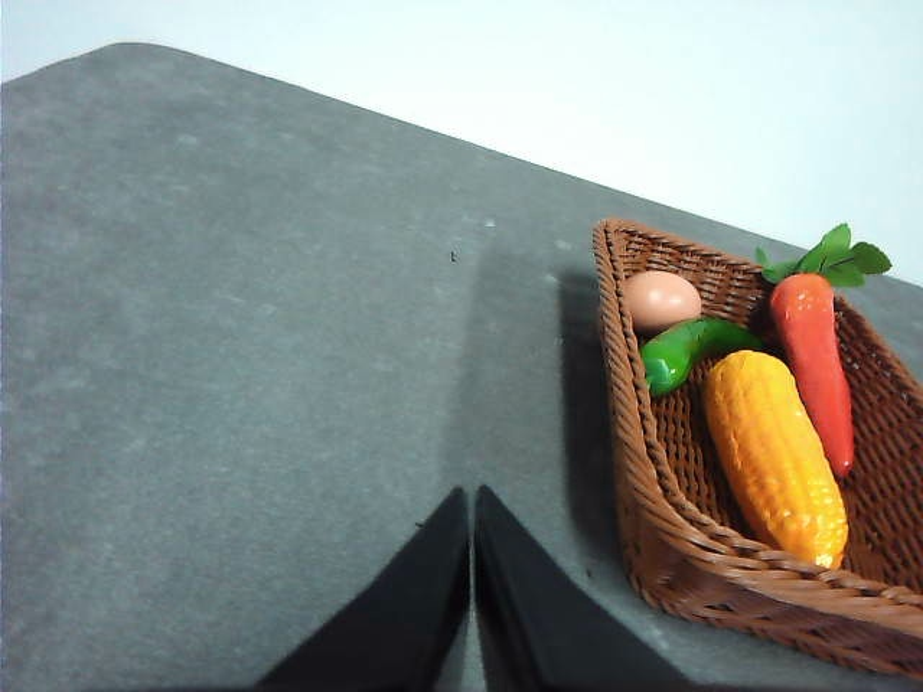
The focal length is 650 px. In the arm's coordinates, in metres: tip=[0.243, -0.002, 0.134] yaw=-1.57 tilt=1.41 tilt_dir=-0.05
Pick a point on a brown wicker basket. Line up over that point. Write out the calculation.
Brown wicker basket: at (679, 534)
Where the gripper would land: below the image
Gap right in the image: about 0.088 m
Gap up in the image: about 0.066 m
Image right, in the arm's axes = (cos(yaw), sin(yaw)) = (cos(-1.57), sin(-1.57)) = (0.001, -1.000)
Image up, in the arm's axes = (-sin(yaw), cos(yaw)) = (1.000, 0.001)
Move = gap right * image right + gap up * image up = 0.088 * (0.001, -1.000) + 0.066 * (1.000, 0.001) = (0.066, -0.088) m
Goal = tip + move = (0.243, -0.002) + (0.066, -0.088) = (0.309, -0.090) m
Length of the move = sqrt(0.066^2 + (-0.088)^2) = 0.110 m
Lined up before the move (within 0.02 m)? 0.110 >= 0.02, so no
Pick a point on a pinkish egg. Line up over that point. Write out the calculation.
Pinkish egg: at (662, 300)
Where the gripper would land: below the image
Gap right in the image: about 0.145 m
Gap up in the image: about 0.287 m
Image right, in the arm's axes = (cos(yaw), sin(yaw)) = (cos(-1.57), sin(-1.57)) = (0.001, -1.000)
Image up, in the arm's axes = (-sin(yaw), cos(yaw)) = (1.000, 0.001)
Move = gap right * image right + gap up * image up = 0.145 * (0.001, -1.000) + 0.287 * (1.000, 0.001) = (0.287, -0.145) m
Goal = tip + move = (0.243, -0.002) + (0.287, -0.145) = (0.530, -0.147) m
Length of the move = sqrt(0.287^2 + (-0.145)^2) = 0.322 m
Lined up before the move (within 0.02 m)? 0.322 >= 0.02, so no
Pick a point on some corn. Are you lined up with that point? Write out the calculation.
Corn: at (773, 454)
Where the gripper would land: below the image
Gap right in the image: about 0.160 m
Gap up in the image: about 0.141 m
Image right, in the arm's axes = (cos(yaw), sin(yaw)) = (cos(-1.57), sin(-1.57)) = (0.001, -1.000)
Image up, in the arm's axes = (-sin(yaw), cos(yaw)) = (1.000, 0.001)
Move = gap right * image right + gap up * image up = 0.160 * (0.001, -1.000) + 0.141 * (1.000, 0.001) = (0.141, -0.160) m
Goal = tip + move = (0.243, -0.002) + (0.141, -0.160) = (0.384, -0.162) m
Length of the move = sqrt(0.141^2 + (-0.160)^2) = 0.213 m
Lined up (within 0.02 m)? 0.213 >= 0.02, so no
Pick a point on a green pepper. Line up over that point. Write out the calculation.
Green pepper: at (691, 351)
Where the gripper would land: below the image
Gap right in the image: about 0.153 m
Gap up in the image: about 0.238 m
Image right, in the arm's axes = (cos(yaw), sin(yaw)) = (cos(-1.57), sin(-1.57)) = (0.001, -1.000)
Image up, in the arm's axes = (-sin(yaw), cos(yaw)) = (1.000, 0.001)
Move = gap right * image right + gap up * image up = 0.153 * (0.001, -1.000) + 0.238 * (1.000, 0.001) = (0.238, -0.153) m
Goal = tip + move = (0.243, -0.002) + (0.238, -0.153) = (0.481, -0.155) m
Length of the move = sqrt(0.238^2 + (-0.153)^2) = 0.283 m
Lined up before the move (within 0.02 m)? 0.283 >= 0.02, so no
